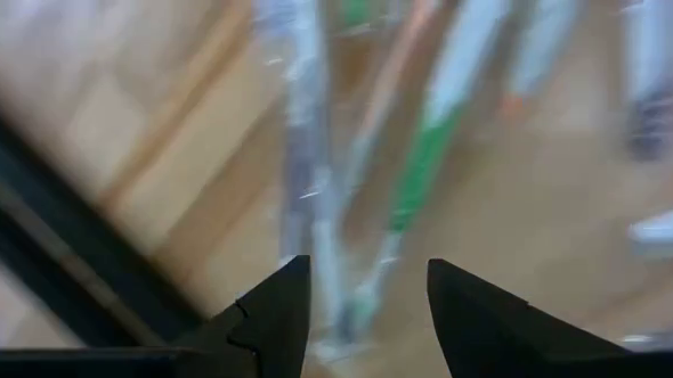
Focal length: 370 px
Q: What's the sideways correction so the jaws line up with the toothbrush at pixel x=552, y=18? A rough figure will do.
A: 6cm to the right
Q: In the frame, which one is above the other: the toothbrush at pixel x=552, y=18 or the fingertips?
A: the toothbrush at pixel x=552, y=18
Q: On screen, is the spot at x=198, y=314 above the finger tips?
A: no
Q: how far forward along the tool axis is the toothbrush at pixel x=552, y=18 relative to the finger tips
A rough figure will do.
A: 4cm
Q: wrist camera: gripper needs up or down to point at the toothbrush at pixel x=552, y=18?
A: up
